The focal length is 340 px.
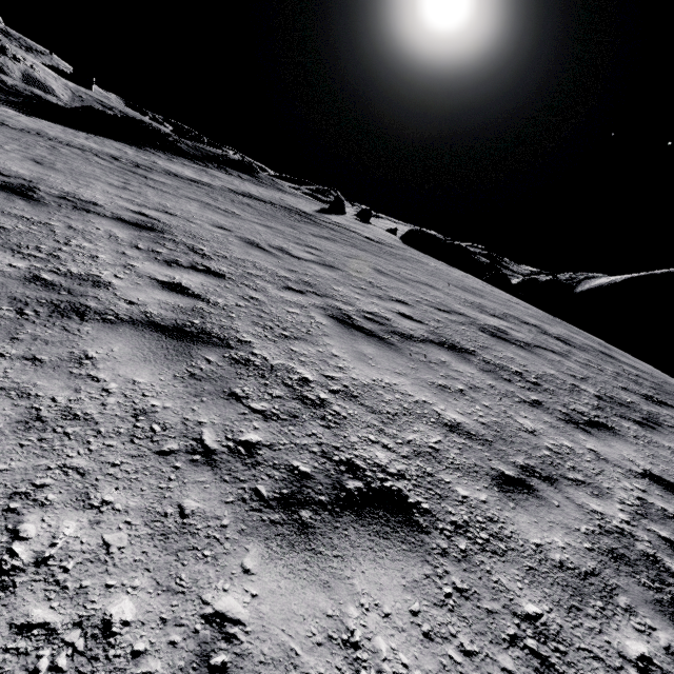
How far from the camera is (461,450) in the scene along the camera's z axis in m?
2.88

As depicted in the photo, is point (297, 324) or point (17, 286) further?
point (297, 324)

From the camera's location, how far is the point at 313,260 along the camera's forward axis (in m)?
8.57

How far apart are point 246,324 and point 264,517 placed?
2.37 meters

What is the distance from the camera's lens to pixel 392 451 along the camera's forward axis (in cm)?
254

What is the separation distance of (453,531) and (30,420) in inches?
95.3

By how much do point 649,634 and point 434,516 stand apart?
1229 millimetres

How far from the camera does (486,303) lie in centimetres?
1141

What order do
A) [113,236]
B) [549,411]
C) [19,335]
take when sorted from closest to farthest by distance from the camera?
[19,335]
[549,411]
[113,236]

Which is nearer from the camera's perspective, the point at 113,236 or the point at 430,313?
the point at 113,236

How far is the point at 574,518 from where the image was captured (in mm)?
2535

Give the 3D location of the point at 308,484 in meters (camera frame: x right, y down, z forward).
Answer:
(-0.17, 0.87, 1.97)

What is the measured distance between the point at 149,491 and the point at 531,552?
2.23 metres

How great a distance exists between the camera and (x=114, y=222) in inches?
223

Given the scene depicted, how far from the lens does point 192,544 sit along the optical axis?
4.79 feet

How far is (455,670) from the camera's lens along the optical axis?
1.36 metres

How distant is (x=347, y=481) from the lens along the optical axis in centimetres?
210

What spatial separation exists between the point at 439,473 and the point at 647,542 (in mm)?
1700

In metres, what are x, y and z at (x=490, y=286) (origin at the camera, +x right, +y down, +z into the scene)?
(8.06, -2.63, 17.72)

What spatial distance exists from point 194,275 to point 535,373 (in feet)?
18.7

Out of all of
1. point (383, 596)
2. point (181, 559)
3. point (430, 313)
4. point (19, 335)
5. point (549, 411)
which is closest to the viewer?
point (181, 559)

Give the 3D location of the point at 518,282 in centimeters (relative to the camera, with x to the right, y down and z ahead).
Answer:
(1505, -449, 2792)

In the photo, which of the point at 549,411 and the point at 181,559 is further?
the point at 549,411
